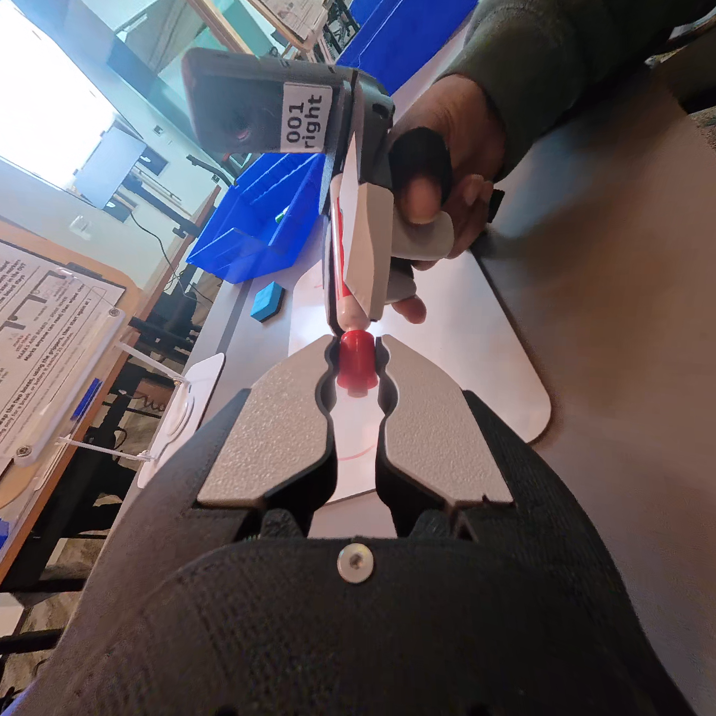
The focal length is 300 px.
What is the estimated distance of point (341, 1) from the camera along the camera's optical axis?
3.864 metres

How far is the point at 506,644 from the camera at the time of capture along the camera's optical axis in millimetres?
42

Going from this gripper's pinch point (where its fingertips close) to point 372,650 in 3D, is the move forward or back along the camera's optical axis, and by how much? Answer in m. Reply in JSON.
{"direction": "back", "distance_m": 0.104}

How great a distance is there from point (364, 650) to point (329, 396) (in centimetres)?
6.9

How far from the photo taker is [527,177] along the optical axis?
0.797 ft

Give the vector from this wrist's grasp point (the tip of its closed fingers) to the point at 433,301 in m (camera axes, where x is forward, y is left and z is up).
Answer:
(0.104, -0.063, 0.038)

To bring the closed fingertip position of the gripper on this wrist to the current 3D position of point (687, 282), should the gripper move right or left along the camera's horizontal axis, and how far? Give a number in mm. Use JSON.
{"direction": "right", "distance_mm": 160}

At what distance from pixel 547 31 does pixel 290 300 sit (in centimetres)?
35.4

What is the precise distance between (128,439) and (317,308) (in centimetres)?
406.0

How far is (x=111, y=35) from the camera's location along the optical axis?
394.3 centimetres

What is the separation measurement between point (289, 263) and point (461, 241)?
0.352 m

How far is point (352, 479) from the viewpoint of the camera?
222 mm

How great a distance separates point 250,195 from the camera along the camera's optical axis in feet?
2.205

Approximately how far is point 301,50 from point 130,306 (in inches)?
34.07

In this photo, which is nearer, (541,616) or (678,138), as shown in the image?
(541,616)

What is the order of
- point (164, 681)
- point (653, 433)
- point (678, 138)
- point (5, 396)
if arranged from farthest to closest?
point (5, 396) → point (678, 138) → point (653, 433) → point (164, 681)

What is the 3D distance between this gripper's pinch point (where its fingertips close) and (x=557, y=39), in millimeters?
206

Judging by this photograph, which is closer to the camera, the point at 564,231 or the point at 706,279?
the point at 706,279

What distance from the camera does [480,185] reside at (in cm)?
17.4

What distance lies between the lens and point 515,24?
167 millimetres

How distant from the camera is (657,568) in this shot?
11.3cm

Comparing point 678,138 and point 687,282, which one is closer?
point 687,282

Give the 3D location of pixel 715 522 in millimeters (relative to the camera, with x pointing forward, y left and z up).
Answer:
(109, -130, -60)

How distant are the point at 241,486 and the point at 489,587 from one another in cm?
5.0

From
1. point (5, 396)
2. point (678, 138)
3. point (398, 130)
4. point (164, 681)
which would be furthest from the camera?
point (5, 396)

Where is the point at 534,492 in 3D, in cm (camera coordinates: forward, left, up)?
(6.6, -3.9, -2.9)

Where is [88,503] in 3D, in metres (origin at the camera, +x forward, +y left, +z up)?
(1.596, 1.434, -0.776)
